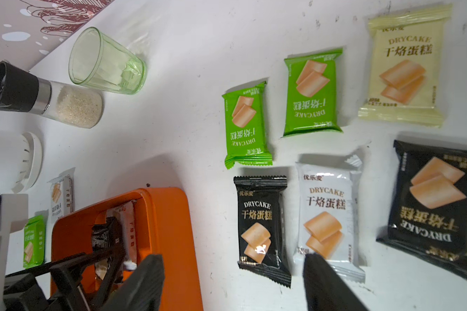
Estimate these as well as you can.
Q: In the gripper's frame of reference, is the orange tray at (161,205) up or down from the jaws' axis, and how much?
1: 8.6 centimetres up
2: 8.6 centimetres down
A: 2
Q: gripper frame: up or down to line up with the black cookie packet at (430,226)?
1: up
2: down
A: 2
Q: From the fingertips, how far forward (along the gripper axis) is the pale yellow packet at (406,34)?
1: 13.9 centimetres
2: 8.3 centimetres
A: 1
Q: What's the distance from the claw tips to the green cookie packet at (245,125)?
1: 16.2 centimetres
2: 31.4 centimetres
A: 1
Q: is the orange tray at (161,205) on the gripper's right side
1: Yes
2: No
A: 2
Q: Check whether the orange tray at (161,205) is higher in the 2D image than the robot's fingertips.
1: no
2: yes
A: 2
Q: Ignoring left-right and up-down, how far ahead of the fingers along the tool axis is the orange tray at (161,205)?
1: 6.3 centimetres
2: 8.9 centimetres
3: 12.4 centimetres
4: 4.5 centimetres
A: 3
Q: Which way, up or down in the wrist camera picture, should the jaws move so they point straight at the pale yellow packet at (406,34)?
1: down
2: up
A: 2
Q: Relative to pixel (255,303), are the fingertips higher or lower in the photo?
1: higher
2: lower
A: 1
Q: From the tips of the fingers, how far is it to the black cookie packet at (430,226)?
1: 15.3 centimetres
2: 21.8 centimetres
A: 1
